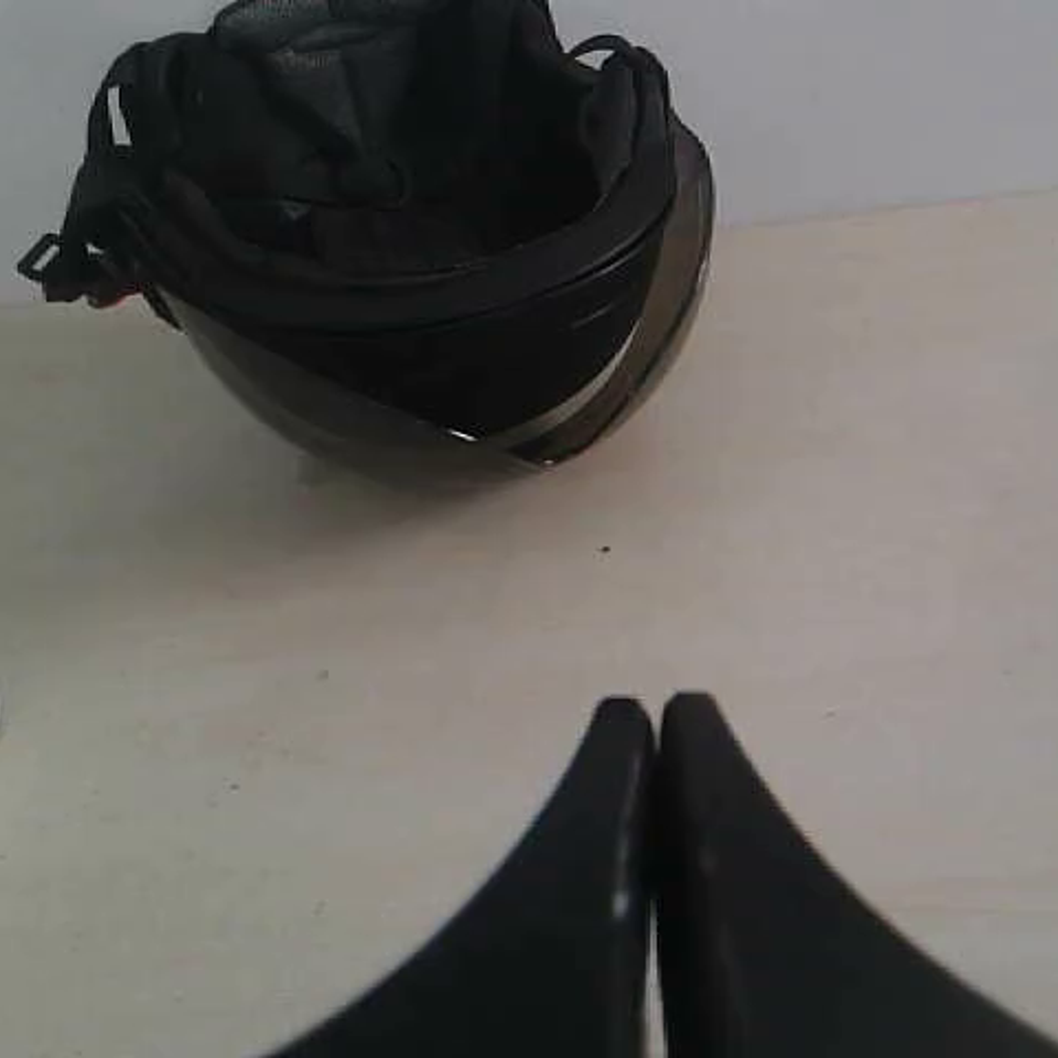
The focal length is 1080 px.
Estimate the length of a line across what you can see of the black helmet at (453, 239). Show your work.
True size ≈ 26.0 cm
Edges: (111, 68), (678, 352)
Size in pixels = sqrt((678 - 111)^2 + (352 - 68)^2) = 634 px
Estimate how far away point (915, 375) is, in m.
0.52
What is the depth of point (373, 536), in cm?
45.3
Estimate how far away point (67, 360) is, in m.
0.62
